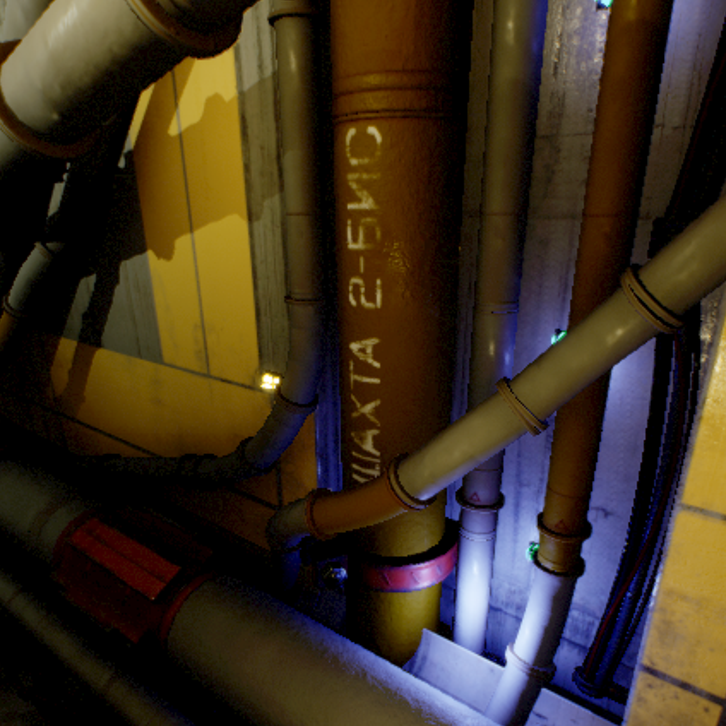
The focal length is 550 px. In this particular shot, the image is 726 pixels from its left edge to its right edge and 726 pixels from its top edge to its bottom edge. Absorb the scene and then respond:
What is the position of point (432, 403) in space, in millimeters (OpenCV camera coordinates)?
(433, 269, 3410)

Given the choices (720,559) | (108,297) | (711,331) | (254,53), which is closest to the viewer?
(720,559)

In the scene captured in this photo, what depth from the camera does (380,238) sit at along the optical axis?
10.2ft

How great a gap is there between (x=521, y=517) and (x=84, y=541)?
11.5 ft

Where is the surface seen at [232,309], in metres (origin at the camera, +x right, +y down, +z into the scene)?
(-1.03, -0.40, 4.38)

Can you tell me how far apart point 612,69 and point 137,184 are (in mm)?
3688

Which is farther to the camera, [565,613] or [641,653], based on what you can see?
[565,613]

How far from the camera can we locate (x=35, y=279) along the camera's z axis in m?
4.97

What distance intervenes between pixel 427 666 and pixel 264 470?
1.93 meters

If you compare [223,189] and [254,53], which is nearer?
[254,53]

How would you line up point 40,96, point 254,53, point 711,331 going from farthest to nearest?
point 254,53 → point 40,96 → point 711,331

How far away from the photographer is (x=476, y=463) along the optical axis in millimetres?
2709

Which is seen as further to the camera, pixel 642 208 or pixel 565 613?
pixel 565 613

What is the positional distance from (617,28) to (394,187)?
1.17 m

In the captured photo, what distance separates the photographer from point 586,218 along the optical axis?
107 inches

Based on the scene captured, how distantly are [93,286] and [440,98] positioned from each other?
411cm

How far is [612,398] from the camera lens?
10.5ft

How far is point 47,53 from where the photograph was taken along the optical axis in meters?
2.88

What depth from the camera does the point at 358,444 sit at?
3.52 metres

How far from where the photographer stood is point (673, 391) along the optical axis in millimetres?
2924

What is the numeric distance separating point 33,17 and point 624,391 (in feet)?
14.5

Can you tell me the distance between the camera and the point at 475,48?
3279 millimetres

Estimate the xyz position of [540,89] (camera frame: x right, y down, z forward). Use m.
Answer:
(0.95, -1.44, 3.11)
